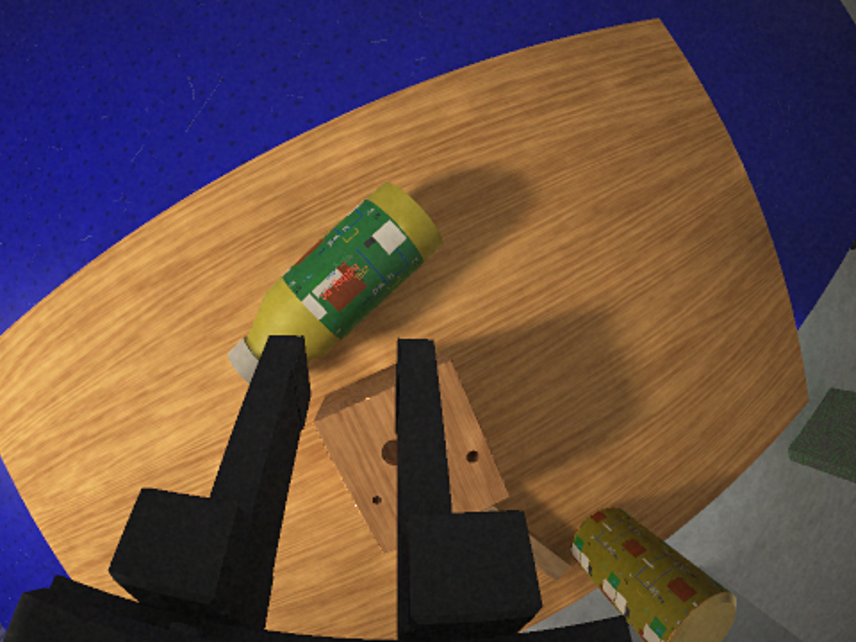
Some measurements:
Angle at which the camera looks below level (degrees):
82
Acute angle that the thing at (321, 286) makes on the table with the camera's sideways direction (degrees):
43
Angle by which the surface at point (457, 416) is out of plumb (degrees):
90
